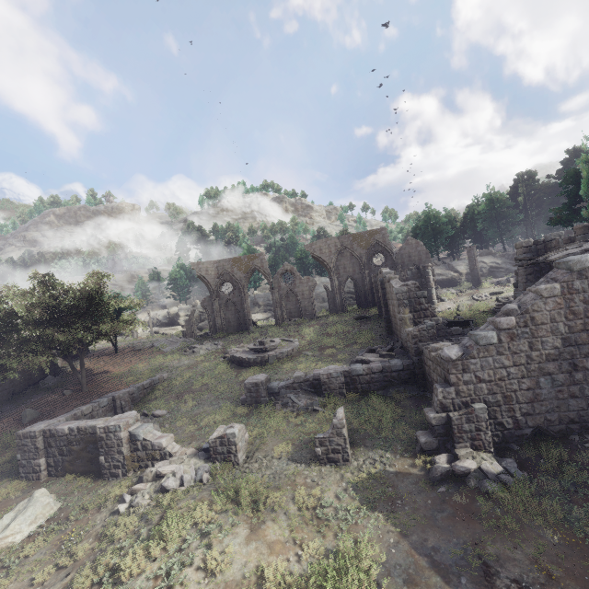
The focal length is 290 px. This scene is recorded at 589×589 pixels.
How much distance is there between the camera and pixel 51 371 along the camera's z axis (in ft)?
98.1

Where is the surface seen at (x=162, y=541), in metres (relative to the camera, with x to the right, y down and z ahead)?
(-3.91, 7.32, 8.72)

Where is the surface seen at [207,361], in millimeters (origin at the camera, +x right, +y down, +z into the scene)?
(-8195, 6287, 27750)

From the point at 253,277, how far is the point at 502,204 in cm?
4789

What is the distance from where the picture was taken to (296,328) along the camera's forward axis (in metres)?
33.5

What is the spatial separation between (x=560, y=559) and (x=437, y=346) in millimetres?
7057

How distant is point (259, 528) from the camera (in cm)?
912

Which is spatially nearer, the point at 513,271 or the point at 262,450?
the point at 262,450

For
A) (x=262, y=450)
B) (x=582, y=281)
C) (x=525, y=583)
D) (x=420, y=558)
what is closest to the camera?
(x=525, y=583)

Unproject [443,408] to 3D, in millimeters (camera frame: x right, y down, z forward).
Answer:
(5828, 4456, 11547)

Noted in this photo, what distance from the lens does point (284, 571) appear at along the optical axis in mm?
7859

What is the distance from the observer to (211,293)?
3844 cm

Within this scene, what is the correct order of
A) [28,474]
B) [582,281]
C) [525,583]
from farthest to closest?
[28,474], [582,281], [525,583]

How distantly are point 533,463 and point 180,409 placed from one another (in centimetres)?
1805

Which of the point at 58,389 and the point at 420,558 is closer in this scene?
the point at 420,558

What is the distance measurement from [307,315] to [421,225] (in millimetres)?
31065

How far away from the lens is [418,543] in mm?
8438

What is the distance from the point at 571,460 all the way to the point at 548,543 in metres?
3.65

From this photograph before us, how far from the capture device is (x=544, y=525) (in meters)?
8.30

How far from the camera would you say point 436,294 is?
2944 centimetres

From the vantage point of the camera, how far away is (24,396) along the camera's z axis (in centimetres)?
2517

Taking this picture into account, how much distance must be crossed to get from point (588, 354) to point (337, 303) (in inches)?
1083

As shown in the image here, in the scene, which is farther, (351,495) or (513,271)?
(513,271)
